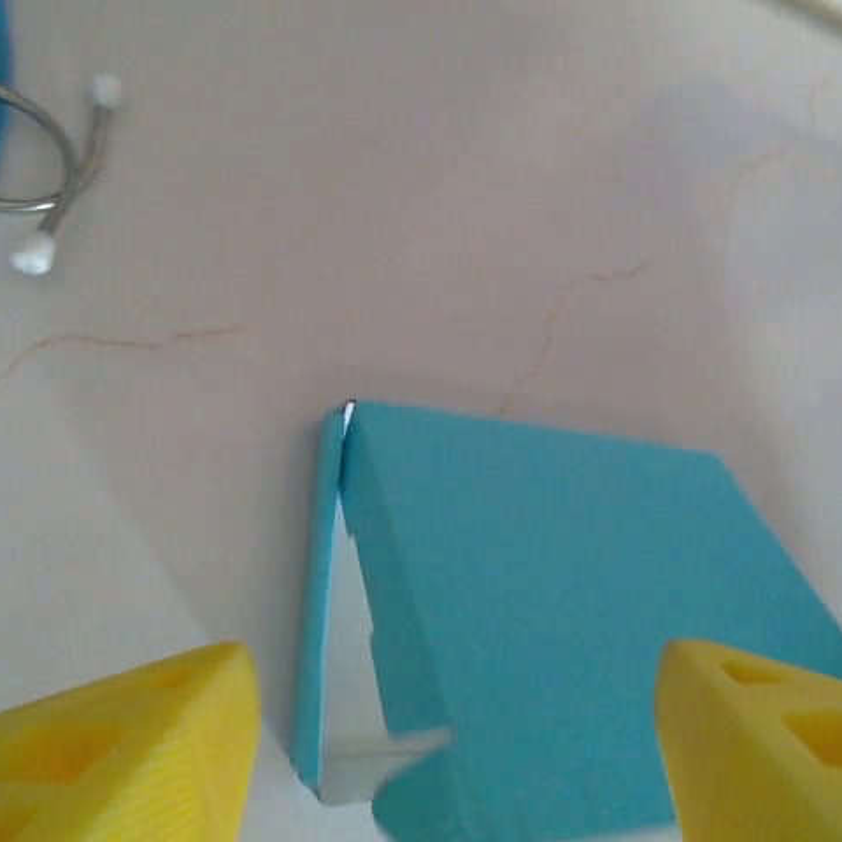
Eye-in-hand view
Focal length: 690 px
### Suppose a half-photo thumbnail must exclude the part of the box seen at (585, 595). Which half, right or left, should it show?
left

### In photo terms, if a rope tied to the box seen at (585, 595) is pulled rightwards, does the box seen at (585, 595) move toward the centre or away from the centre?
away from the centre

